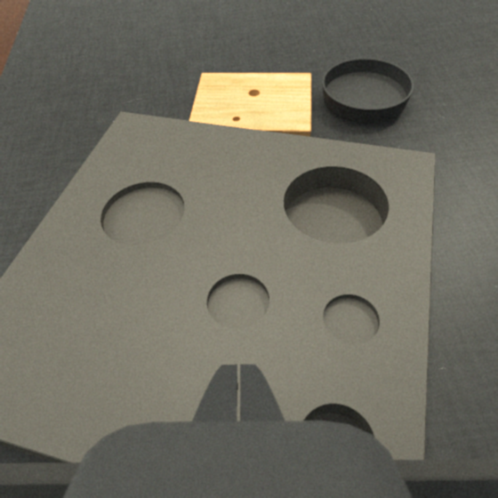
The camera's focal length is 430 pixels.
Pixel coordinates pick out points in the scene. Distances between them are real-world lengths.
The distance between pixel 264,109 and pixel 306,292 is 16cm.
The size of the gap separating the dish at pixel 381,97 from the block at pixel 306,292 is 5cm.
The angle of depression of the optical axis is 53°.
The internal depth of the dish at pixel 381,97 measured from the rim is 1cm.
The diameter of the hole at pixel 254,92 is 1cm.
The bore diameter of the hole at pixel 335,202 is 5cm.
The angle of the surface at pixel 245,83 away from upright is 90°.
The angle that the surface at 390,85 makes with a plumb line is 90°.
